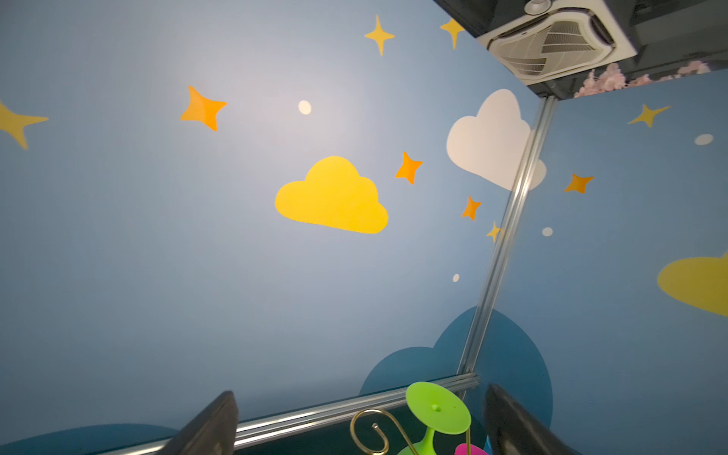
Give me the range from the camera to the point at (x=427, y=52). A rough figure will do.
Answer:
52 cm.
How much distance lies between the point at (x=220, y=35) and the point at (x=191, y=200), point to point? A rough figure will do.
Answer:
22 cm.
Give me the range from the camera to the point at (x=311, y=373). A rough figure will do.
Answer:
60 cm.
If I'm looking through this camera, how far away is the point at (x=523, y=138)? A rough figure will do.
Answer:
74 cm.
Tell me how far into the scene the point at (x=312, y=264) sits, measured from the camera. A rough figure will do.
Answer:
52 cm.
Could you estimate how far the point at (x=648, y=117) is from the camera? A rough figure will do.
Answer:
57 cm.
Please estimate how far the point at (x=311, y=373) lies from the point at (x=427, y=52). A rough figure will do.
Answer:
69 cm.
